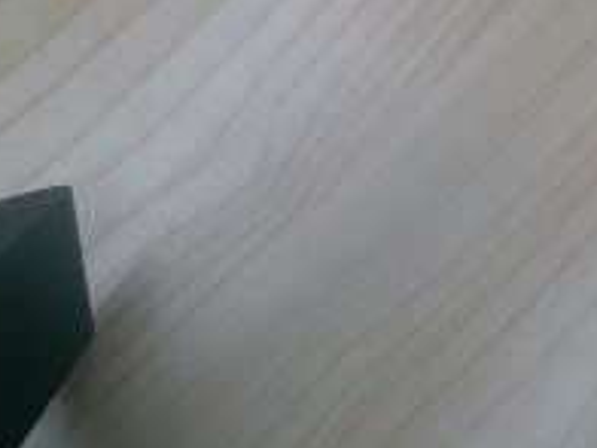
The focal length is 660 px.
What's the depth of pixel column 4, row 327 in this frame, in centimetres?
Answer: 7.6 centimetres.
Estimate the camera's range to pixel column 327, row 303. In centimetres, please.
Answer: 12.3 centimetres.
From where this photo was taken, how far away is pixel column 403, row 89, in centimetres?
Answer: 13.6 centimetres.
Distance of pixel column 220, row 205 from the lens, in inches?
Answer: 5.2 inches.
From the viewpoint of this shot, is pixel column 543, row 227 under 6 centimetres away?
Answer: No.
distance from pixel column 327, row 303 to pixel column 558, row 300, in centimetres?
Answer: 4.3 centimetres.
